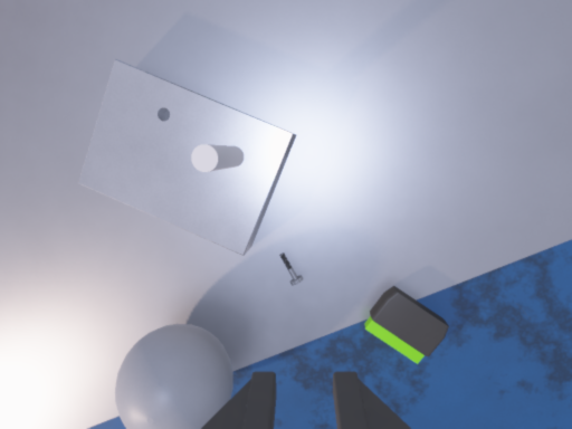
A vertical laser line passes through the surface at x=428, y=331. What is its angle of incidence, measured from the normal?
about 1 deg

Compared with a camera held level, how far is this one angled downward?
about 78 deg

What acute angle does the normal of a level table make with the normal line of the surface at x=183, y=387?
about 38 deg

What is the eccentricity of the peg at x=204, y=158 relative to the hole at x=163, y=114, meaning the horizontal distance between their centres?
about 4 centimetres

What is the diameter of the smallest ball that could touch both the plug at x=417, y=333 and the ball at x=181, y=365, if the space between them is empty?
about 7 centimetres

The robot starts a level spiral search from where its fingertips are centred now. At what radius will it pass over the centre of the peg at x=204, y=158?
about 8 centimetres

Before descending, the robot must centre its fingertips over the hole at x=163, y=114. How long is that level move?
about 11 centimetres

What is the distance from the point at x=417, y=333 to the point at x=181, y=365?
about 11 centimetres

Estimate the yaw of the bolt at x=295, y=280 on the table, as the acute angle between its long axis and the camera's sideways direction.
about 60 deg

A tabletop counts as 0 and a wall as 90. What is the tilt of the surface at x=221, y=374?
about 78 deg

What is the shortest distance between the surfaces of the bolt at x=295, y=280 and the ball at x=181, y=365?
about 5 centimetres

